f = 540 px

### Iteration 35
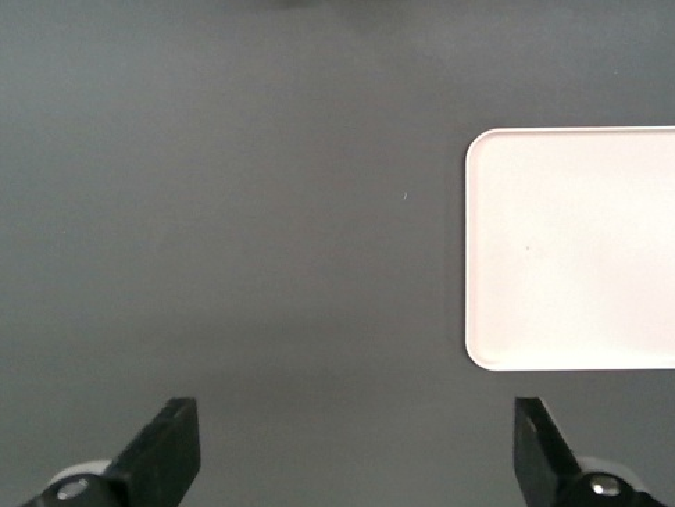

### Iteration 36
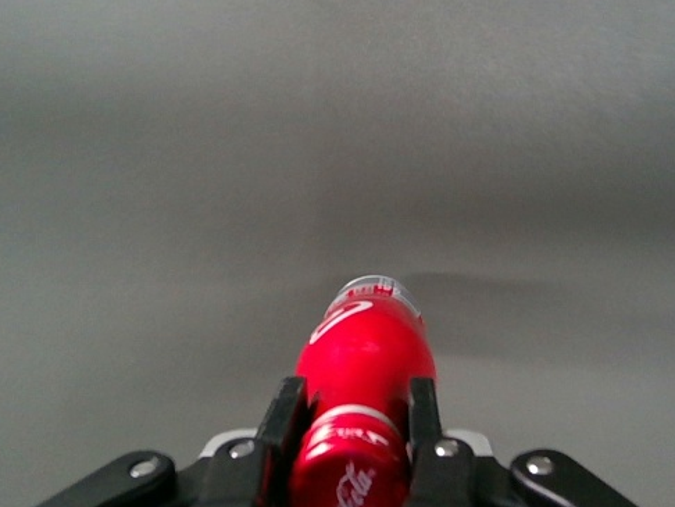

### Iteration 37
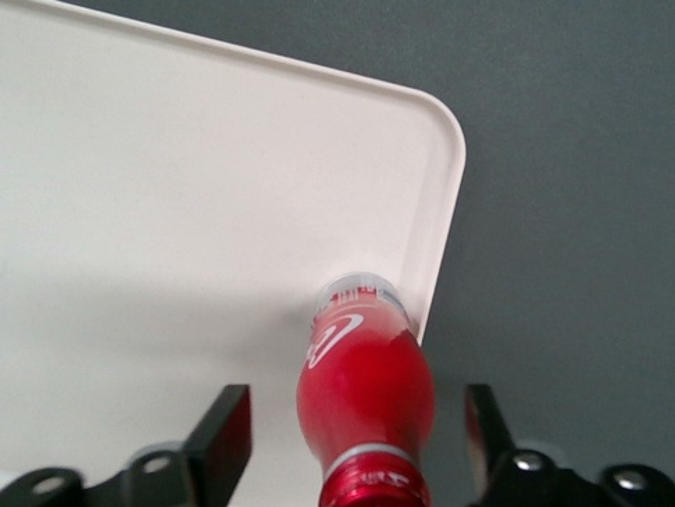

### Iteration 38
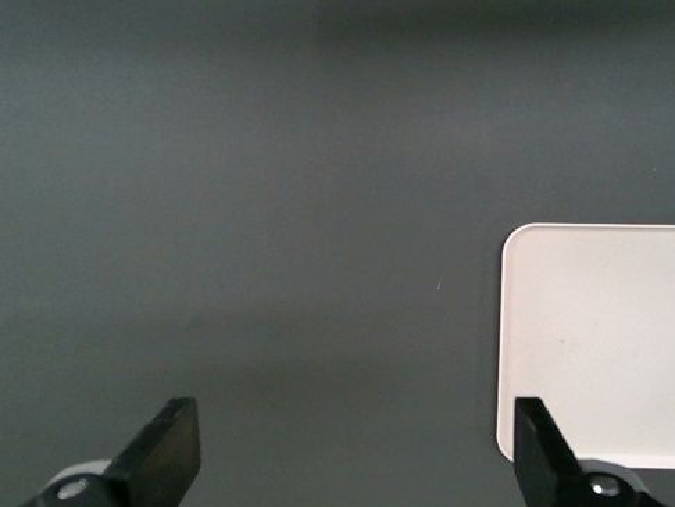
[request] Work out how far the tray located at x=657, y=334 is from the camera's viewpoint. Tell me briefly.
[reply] Roughly 53.7 centimetres.
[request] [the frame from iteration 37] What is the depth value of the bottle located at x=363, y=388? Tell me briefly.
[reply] About 17.0 centimetres.
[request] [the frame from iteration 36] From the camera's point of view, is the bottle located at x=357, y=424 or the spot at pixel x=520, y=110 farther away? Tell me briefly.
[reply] Probably the spot at pixel x=520, y=110.
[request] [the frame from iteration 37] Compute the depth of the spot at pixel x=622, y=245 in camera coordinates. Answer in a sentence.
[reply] The spot at pixel x=622, y=245 sits about 29.8 centimetres away.
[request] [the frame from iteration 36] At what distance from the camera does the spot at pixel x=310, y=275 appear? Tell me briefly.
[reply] 32.6 centimetres or so.
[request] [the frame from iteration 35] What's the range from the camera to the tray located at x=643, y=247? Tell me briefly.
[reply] Roughly 54.4 centimetres from the viewpoint.
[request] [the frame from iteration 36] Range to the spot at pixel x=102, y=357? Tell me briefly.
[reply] 34.6 centimetres, roughly.
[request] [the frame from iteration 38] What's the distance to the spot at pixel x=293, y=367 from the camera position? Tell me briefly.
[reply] Approximately 58.4 centimetres.
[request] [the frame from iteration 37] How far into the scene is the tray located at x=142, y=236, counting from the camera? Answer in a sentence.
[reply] It's about 29.0 centimetres away.
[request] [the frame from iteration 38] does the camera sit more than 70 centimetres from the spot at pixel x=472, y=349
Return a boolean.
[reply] False
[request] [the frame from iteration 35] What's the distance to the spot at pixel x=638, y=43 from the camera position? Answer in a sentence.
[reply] Its depth is about 50.6 centimetres.
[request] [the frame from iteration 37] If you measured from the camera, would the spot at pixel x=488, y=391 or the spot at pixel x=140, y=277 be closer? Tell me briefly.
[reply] The spot at pixel x=488, y=391, it seems.
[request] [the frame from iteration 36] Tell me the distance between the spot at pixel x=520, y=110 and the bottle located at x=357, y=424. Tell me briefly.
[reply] Somewhere around 24.2 centimetres.
